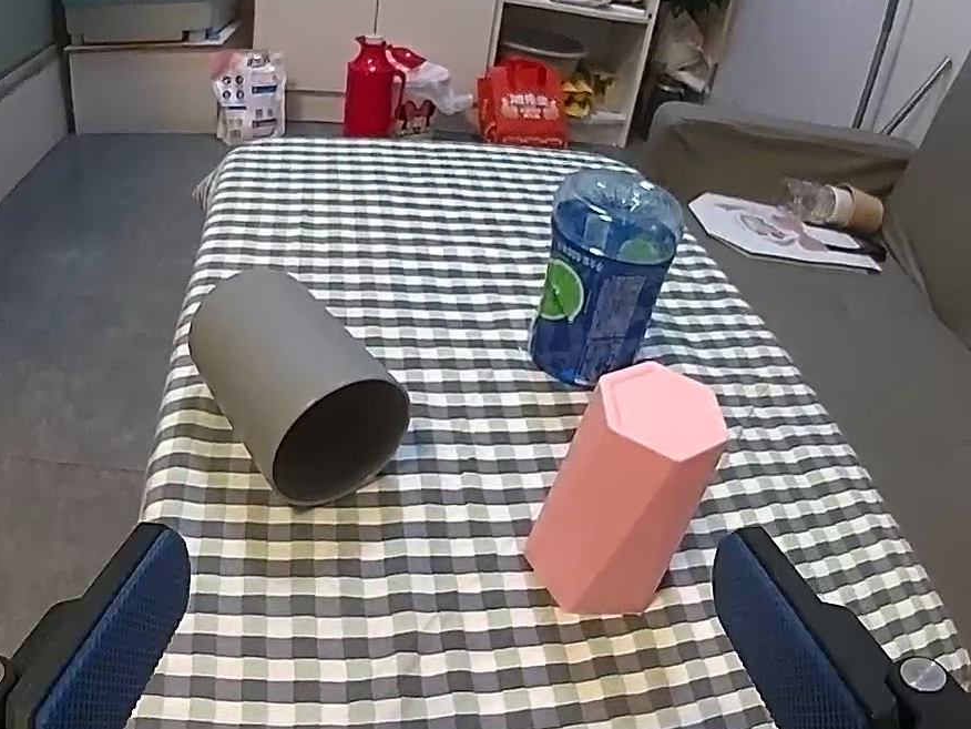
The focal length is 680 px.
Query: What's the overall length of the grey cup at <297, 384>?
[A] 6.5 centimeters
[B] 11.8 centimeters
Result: [B]
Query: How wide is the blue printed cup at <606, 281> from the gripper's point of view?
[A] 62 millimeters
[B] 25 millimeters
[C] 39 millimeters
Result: [A]
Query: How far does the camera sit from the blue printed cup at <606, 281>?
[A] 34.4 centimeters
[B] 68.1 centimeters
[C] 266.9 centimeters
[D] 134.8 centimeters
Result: [A]
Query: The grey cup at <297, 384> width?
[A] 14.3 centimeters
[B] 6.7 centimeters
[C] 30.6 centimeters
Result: [B]
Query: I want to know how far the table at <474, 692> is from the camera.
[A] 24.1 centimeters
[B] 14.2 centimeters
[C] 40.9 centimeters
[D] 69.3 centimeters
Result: [A]
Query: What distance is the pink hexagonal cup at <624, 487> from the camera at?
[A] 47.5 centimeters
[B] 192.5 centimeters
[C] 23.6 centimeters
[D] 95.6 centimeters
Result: [C]
